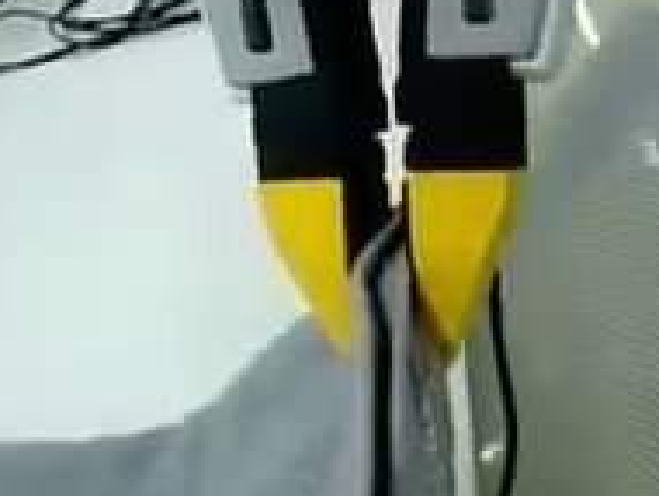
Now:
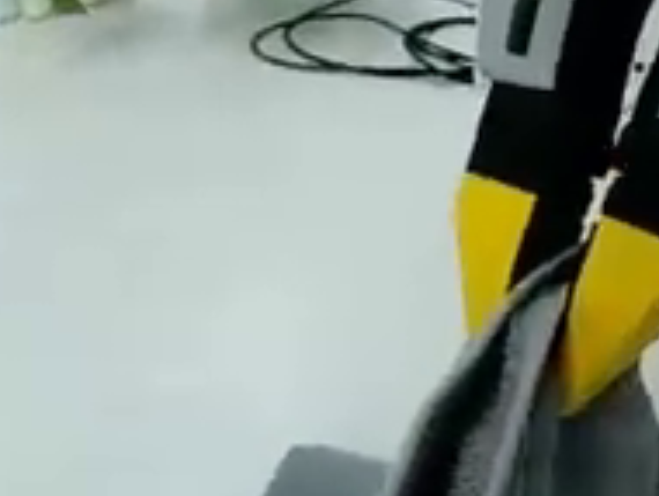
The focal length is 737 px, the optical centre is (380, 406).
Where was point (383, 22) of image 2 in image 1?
[30, 13]
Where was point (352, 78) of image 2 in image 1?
[16, 75]
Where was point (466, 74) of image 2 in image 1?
[110, 36]
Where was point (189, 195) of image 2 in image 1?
out of view
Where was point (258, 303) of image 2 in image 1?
out of view
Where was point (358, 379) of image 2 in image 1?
[8, 368]
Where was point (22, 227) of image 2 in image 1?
out of view
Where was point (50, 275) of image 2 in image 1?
out of view
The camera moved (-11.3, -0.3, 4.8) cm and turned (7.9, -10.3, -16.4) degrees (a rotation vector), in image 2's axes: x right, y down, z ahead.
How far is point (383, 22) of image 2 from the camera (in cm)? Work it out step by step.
In image 1: (30, 13)
Lens distortion: too large to triangulate
Depth by eye ≈ 65.3 cm
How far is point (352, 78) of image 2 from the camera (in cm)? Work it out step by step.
In image 1: (16, 75)
Lens distortion: too large to triangulate
Depth by eye ≈ 55.6 cm
